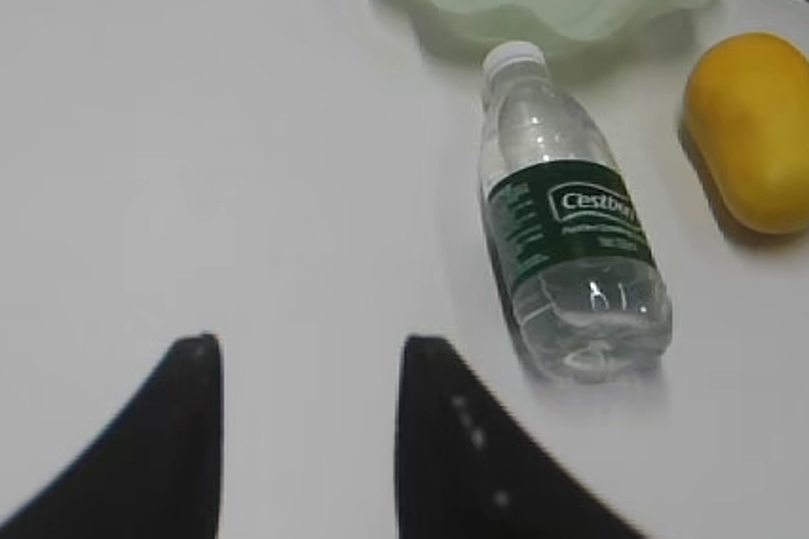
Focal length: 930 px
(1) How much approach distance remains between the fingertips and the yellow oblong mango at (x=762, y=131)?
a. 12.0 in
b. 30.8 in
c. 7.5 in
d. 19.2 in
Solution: a
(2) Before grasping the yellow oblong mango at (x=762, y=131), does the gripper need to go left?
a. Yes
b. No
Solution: b
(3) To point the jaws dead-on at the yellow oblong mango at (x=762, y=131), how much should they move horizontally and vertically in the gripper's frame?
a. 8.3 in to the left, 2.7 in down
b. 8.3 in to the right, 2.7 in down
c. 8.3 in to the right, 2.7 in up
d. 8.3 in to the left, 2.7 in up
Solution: b
